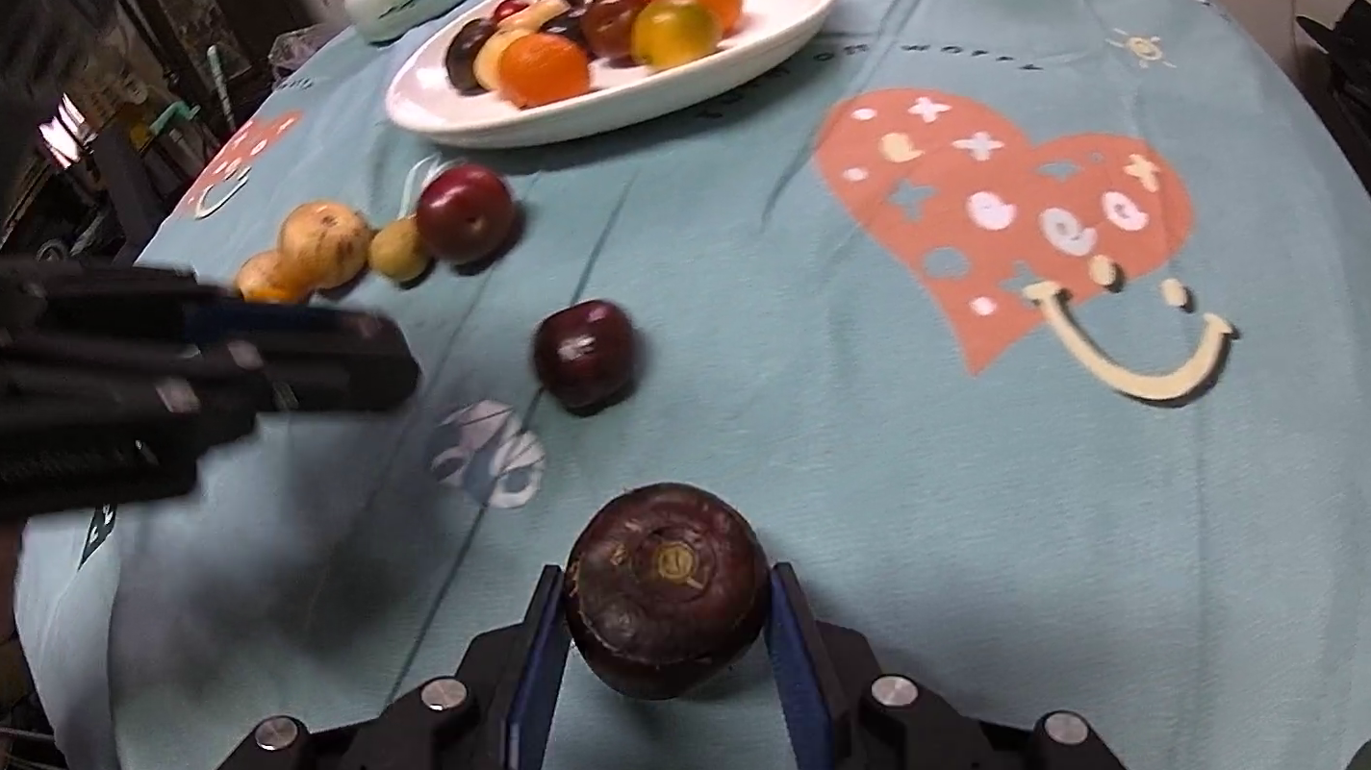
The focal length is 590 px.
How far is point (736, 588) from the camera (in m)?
0.106
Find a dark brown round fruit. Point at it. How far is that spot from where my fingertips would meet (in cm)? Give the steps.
Where the fingertips would meet: at (676, 595), depth ≈ 12.9 cm
Dark brown round fruit: at (666, 591), depth ≈ 10.5 cm
Forward = object depth - fingertip depth = 10.5 - 12.9 = -2.4 cm
Right of the fingertips ≈ -0.2 cm
Down from the fingertips ≈ -0.8 cm
Total distance = √(forward² + right² + down²) = √((-2.4)² + (-0.2)² + (-0.8)²) = 2.5 cm
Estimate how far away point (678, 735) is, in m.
0.125
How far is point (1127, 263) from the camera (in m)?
0.151
